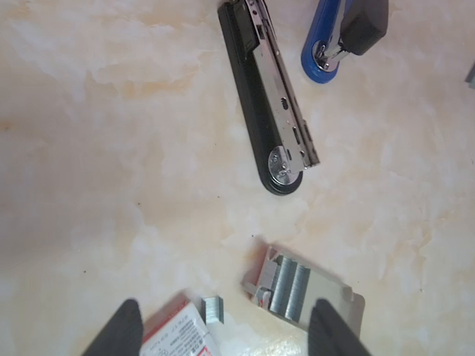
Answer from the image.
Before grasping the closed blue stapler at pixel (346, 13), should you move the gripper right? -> yep
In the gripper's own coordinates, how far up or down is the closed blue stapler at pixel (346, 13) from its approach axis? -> up 0.057 m
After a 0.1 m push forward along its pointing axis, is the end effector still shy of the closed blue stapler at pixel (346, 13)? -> yep
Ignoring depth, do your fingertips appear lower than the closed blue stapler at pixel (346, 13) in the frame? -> yep
